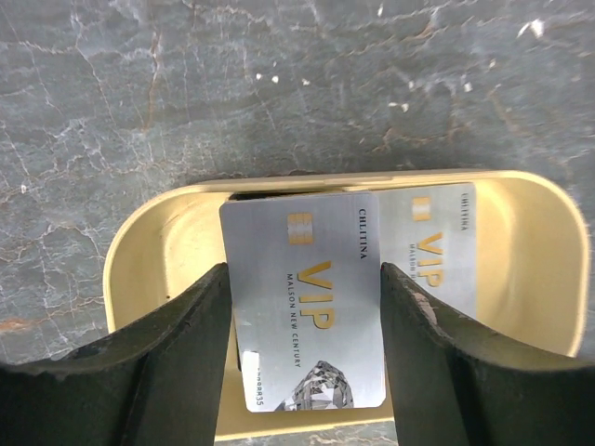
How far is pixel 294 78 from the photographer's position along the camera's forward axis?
0.180 m

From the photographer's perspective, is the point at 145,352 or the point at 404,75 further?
the point at 404,75

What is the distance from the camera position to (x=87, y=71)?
0.570 feet

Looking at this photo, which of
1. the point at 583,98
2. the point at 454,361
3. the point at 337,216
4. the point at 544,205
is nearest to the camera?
the point at 454,361

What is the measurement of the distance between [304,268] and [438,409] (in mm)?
70

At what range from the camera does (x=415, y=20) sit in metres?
0.178

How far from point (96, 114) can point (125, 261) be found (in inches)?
2.77

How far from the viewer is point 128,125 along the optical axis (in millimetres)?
179

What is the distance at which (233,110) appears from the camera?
180 millimetres

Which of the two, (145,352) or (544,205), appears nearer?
(145,352)

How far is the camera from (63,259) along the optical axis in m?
0.187

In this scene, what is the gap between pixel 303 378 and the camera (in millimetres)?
153

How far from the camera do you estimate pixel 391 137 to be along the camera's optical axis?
18.7 cm

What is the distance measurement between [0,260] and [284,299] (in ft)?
0.449

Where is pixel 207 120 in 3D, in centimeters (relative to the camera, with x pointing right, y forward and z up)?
(-4.0, 18.0, 4.6)

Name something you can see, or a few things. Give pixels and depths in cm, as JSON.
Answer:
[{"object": "beige oval tray", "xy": [543, 269], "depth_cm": 17.7}]

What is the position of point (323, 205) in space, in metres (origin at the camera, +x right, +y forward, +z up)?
(0.009, 0.135, 0.006)

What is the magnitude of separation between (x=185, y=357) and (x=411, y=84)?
6.05 inches
